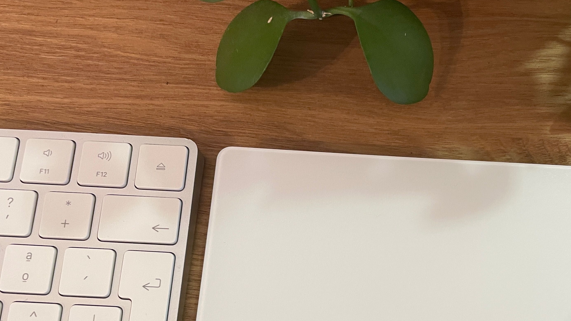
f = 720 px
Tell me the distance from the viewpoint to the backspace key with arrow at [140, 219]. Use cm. Its depth is about 23.2cm.
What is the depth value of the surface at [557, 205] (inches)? About 9.2in from the camera.
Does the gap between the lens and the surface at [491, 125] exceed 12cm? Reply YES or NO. YES
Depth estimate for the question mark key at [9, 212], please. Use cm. It's about 23.2cm away.
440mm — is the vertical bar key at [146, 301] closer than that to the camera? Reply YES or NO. YES
